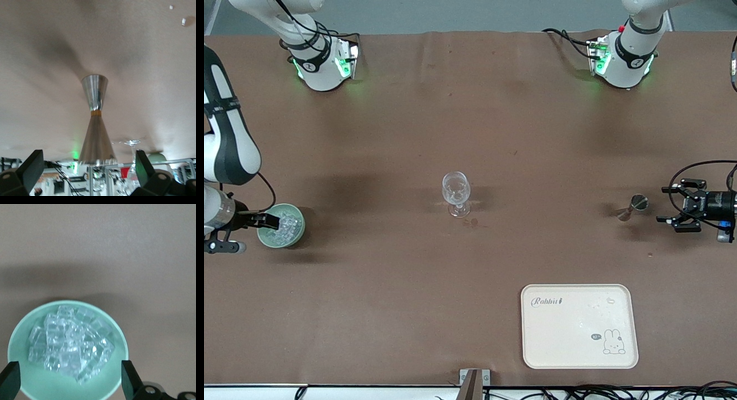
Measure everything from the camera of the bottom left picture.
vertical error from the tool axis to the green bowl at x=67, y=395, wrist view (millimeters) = down by 76
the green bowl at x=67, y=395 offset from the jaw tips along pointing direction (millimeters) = 74
